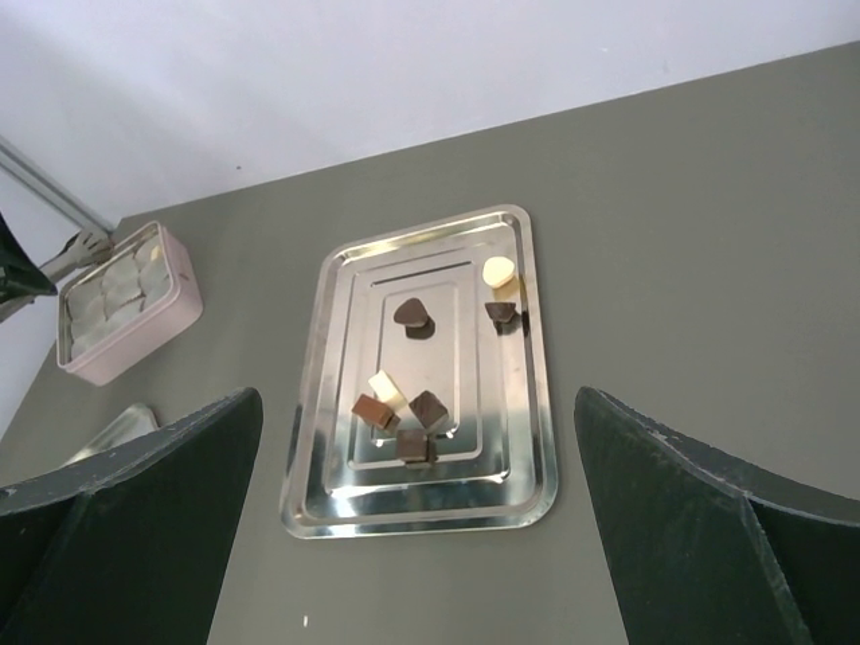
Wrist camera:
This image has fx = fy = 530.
<question>Align with the tray at (x=493, y=476): left or right?
(A) right
(B) left</question>
<answer>A</answer>
<question>What forward advance puts the fingertips level with the tray at (x=493, y=476)?
(A) 2.5 in
(B) 7.2 in
(C) 4.3 in</question>
<answer>C</answer>
